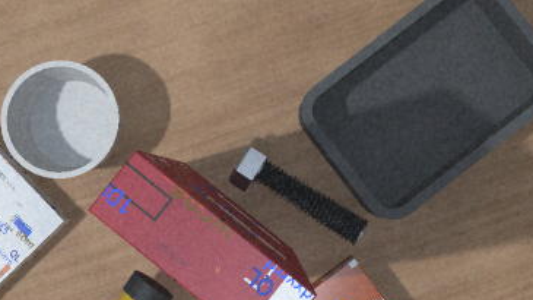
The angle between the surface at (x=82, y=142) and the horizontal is 0°.
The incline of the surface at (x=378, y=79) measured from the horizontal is 0°.
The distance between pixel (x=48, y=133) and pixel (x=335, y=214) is 7.8 in.
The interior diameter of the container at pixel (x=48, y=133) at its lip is 2.6 in.
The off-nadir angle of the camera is 2°.
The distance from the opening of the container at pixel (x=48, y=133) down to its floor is 1.7 in.
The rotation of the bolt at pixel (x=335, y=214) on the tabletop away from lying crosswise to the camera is 32°.
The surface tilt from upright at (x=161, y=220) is 90°.
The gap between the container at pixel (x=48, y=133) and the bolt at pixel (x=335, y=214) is 3.0 in.
